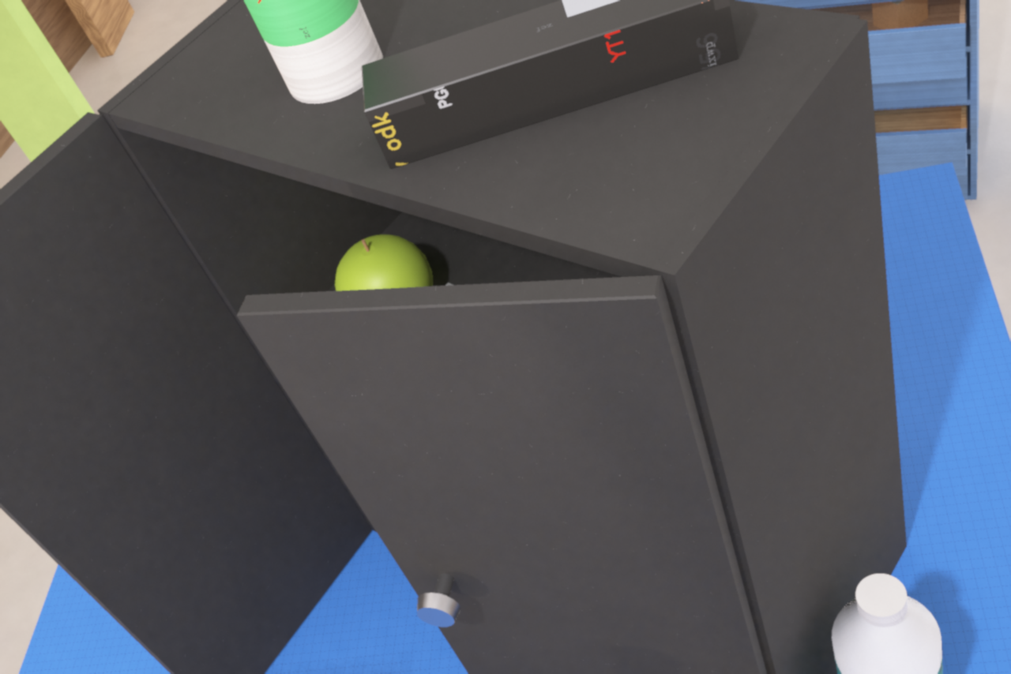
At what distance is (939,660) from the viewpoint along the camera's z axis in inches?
29.43

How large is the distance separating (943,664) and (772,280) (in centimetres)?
42.6

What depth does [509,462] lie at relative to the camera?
625 millimetres

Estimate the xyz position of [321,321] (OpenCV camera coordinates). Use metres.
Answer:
(-0.089, -0.007, 0.567)

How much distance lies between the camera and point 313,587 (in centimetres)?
104.7

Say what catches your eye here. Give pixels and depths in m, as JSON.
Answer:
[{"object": "box", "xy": [537, 69], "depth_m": 0.591}]

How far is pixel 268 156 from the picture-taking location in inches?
26.18

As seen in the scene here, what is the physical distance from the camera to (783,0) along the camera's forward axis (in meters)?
2.04

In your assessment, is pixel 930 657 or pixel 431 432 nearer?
pixel 431 432

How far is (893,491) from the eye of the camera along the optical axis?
862 mm

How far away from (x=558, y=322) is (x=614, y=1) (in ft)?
0.59

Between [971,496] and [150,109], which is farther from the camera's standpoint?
[971,496]

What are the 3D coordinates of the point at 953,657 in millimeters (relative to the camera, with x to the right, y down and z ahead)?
(330, 236, 864)

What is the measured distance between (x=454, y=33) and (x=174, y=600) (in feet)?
1.63

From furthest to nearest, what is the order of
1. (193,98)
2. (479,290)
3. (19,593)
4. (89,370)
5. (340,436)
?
(19,593)
(89,370)
(193,98)
(340,436)
(479,290)

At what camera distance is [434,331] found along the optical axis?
554mm

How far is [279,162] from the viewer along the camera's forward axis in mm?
658

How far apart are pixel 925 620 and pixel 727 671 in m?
0.13
